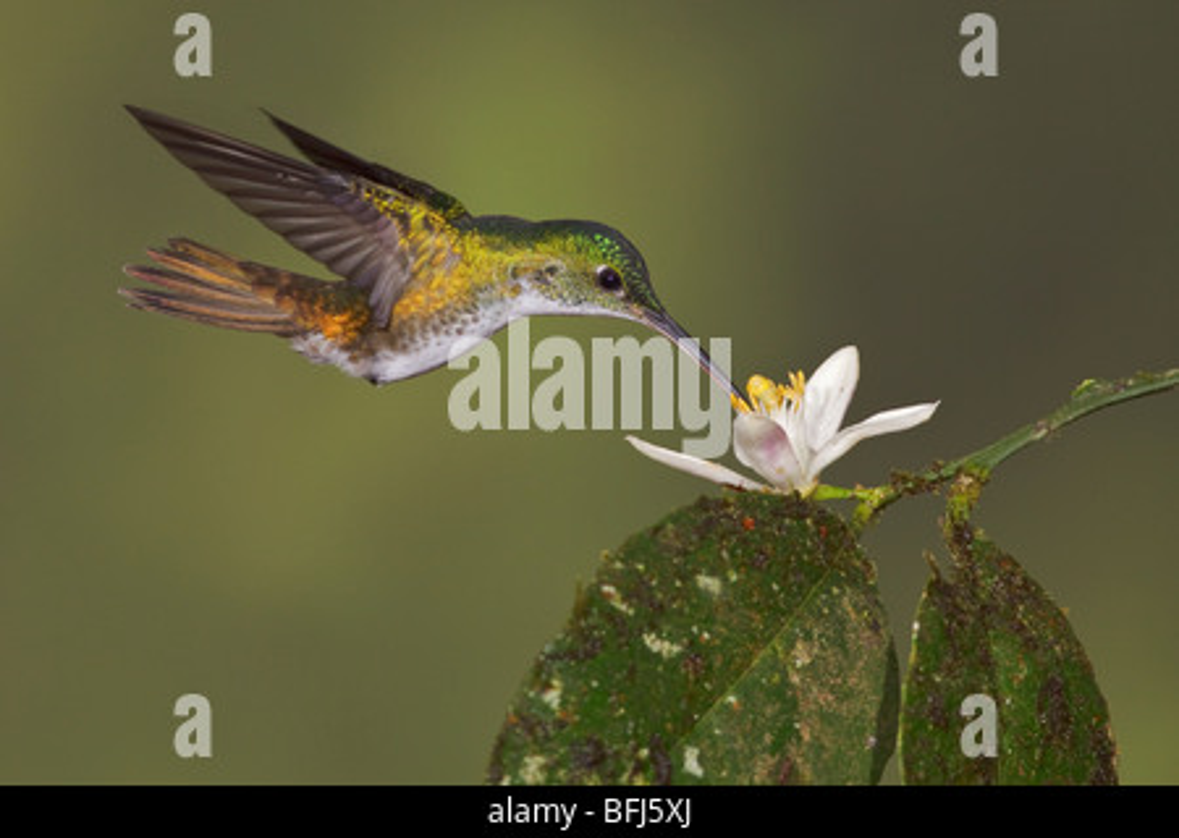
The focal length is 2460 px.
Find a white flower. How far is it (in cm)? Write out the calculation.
Pixel: (795, 428)
Endpoints: (653, 459), (936, 404)
Size in the image = sqrt((936 - 653)**2 + (459 - 404)**2) = 288 px
Physical size ~ 4.0 cm
Depth = focal length * physical size / size in the image = 2460 * 4.0 / 288 = 34.2 cm
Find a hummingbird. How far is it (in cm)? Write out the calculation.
Pixel: (386, 263)
Endpoints: (124, 268), (742, 394)
Size in the image = sqrt((742 - 124)**2 + (394 - 268)**2) = 631 px
Physical size ~ 9.8 cm
Depth = focal length * physical size / size in the image = 2460 * 9.8 / 631 = 38.2 cm
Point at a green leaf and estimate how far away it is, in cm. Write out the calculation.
Pixel: (713, 658)
Endpoints: (504, 726), (881, 611)
Size in the image = sqrt((881 - 504)**2 + (726 - 611)**2) = 394 px
Physical size ~ 4.6 cm
Depth = focal length * physical size / size in the image = 2460 * 4.6 / 394 = 28.7 cm
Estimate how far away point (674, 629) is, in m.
0.29
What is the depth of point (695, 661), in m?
0.29
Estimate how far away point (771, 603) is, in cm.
29.5
